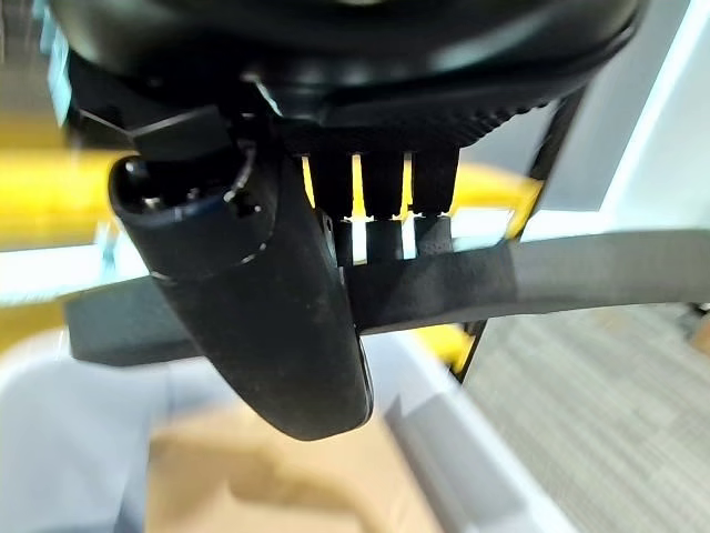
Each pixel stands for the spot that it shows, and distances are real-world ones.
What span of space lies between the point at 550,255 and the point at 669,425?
1.182 meters

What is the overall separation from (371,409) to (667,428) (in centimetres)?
119.7

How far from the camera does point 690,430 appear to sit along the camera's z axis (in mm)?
878

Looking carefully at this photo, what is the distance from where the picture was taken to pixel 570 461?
781 mm

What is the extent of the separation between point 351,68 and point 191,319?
5.0 centimetres

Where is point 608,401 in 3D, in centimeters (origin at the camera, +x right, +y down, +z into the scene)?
(70.9, 35.0, 94.1)

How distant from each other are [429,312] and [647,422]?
1162 mm

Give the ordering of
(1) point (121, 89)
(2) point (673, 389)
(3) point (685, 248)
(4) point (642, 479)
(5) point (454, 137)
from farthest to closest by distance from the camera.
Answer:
(2) point (673, 389) > (4) point (642, 479) > (3) point (685, 248) > (5) point (454, 137) > (1) point (121, 89)

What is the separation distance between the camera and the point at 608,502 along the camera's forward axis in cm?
71.2

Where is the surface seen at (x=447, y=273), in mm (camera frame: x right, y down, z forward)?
(26, -1, 96)

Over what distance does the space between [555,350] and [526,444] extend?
1.362 ft

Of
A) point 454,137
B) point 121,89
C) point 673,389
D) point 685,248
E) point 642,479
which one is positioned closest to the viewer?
point 121,89

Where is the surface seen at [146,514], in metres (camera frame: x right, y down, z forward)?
(-0.180, 0.207, 0.290)

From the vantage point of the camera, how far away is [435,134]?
0.066 metres

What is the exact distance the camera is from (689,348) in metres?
1.173

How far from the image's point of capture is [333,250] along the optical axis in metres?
0.101

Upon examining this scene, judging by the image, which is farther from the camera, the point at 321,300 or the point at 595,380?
the point at 595,380

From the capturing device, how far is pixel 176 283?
5.7 cm

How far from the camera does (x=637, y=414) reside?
909mm

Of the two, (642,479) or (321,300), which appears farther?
(642,479)

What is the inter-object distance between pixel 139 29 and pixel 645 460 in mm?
1148

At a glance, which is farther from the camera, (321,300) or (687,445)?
(687,445)

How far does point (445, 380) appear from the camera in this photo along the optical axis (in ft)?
1.101
